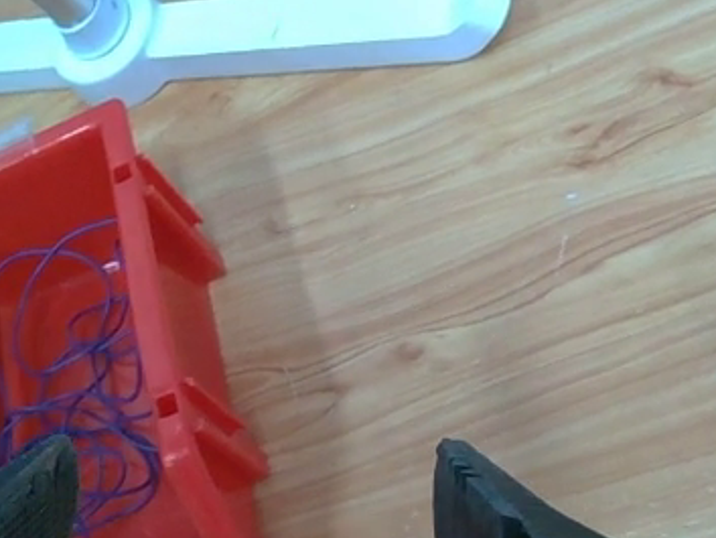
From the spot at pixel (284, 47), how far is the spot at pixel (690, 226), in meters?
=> About 0.179 meters.
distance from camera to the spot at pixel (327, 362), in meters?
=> About 0.330 meters.
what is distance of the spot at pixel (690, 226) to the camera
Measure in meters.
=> About 0.314 meters.
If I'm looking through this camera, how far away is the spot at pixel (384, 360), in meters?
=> About 0.324 meters.
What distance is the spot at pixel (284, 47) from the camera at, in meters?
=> About 0.380 meters.
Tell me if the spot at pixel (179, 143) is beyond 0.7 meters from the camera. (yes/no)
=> No.
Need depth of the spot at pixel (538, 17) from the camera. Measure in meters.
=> About 0.372 meters.
